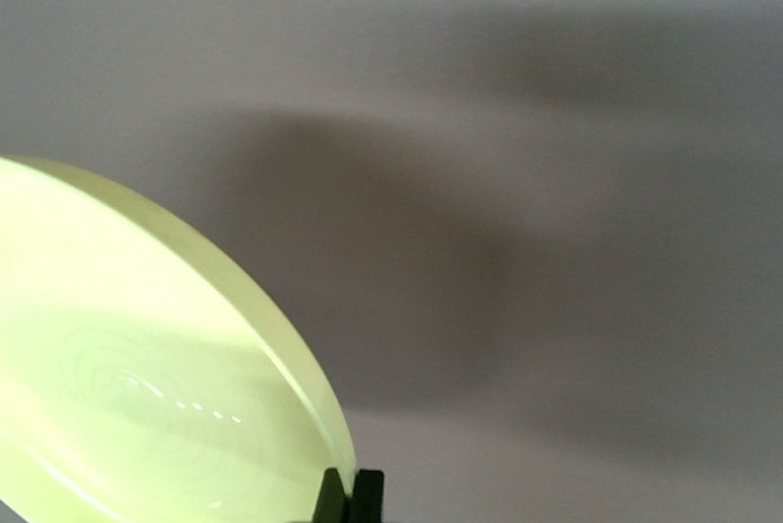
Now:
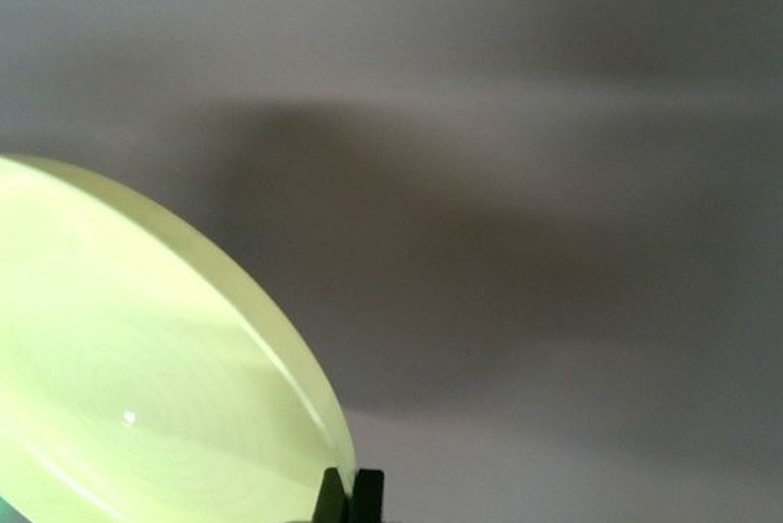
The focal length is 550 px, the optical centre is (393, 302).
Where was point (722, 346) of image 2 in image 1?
[502, 299]
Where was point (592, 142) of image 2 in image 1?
[392, 125]
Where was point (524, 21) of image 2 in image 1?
[334, 23]
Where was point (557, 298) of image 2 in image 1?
[375, 258]
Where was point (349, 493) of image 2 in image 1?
on the gripper
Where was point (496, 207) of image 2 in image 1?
[322, 178]
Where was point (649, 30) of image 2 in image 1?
[426, 37]
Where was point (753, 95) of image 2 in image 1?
[503, 94]
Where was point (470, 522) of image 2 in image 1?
hidden
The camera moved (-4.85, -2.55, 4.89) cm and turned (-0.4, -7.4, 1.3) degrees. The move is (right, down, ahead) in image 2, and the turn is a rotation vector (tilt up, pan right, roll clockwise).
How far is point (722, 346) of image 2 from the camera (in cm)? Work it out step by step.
In image 1: (502, 299)
Lens distortion: small
With the camera's turn undone = (502, 299) rotated by (0.4, 7.4, -1.3) degrees = (578, 292)
Disparity in x = 578 − 722 = -144 px
Pixels from centre = 578 − 393 = 185 px
Depth = (focal length × move right − pixels from centre × move ahead) ÷ disparity = (550 × (-4.85) − 185 × 4.89) ÷ (-144) = (-2667.5 − 904.65) ÷ (-144) = -3572.15 ÷ (-144) = 24.8 cm
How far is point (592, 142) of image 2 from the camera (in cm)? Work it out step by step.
In image 1: (392, 125)
Lens distortion: small
With the camera's turn undone = (392, 125) rotated by (0.4, 7.4, -1.3) degrees = (459, 119)
Disparity in x = 459 − 592 = -133 px
Pixels from centre = 459 − 393 = 66 px
Depth = (focal length × move right − pixels from centre × move ahead) ÷ disparity = (550 × (-4.85) − 66 × 4.89) ÷ (-133) = (-2667.5 − 322.74) ÷ (-133) = -2990.24 ÷ (-133) = 22.5 cm
